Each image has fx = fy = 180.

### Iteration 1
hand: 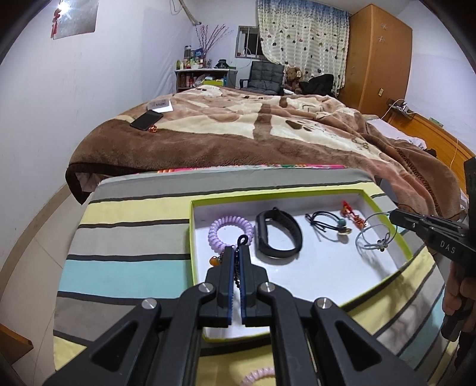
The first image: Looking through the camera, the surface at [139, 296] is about 5.6 in away.

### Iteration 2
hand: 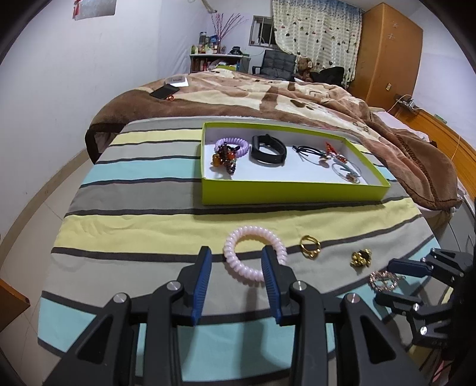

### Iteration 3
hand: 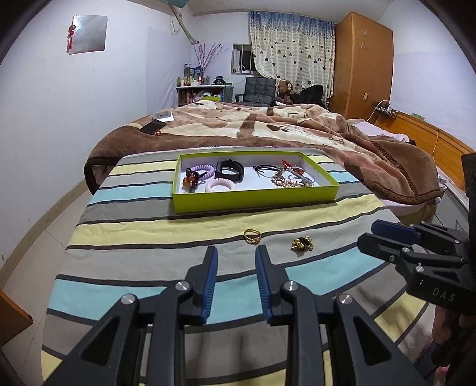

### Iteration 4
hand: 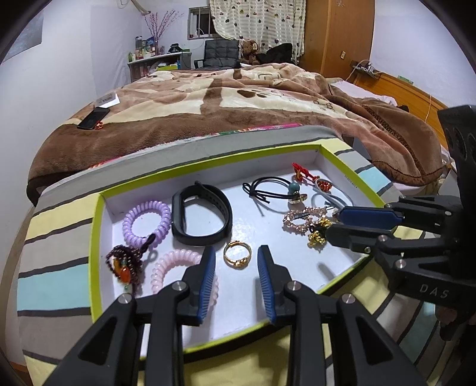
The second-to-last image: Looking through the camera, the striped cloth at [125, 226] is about 8.8 in away.
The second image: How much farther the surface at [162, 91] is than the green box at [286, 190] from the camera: 18.7 in.
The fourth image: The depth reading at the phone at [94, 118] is 18.9 in.
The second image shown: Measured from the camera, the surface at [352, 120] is 30.8 in away.
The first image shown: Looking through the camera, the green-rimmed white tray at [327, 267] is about 7.2 in away.
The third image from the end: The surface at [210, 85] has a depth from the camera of 32.7 in.
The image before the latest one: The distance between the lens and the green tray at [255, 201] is 10.5 in.
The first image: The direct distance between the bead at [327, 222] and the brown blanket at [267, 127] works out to 22.8 in.
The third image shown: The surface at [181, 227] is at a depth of 9.1 in.
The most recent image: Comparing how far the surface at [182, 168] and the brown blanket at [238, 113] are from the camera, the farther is the brown blanket at [238, 113].
